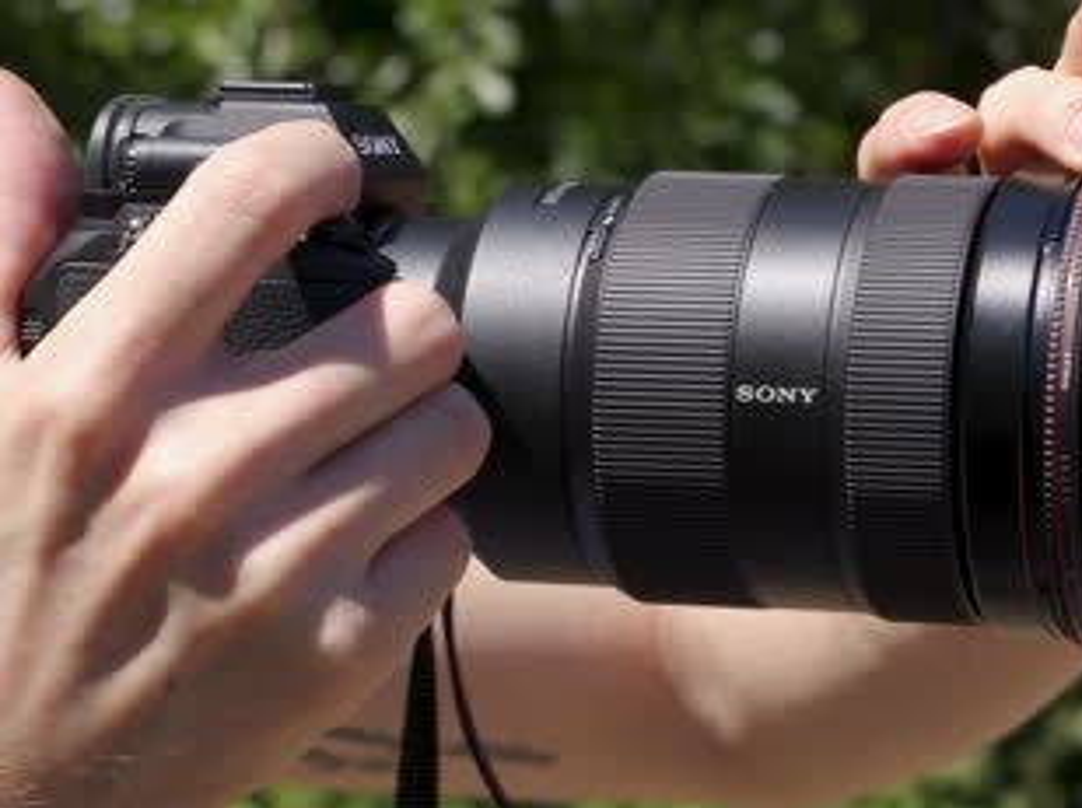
Say whether the ribbed rubber grip ring located at (908, 397) is located less than 200 centimeters from the camera that shot this. Yes or no? yes
Could you estimate how far the camera located at (737, 365) is from the camera? [centimeters] Round it. Leave out the unit. 83
So how far is the camera located at (737, 365) from the ribbed rubber grip ring located at (908, 397)? [centimeters] Round it. Leave out the unit. 4
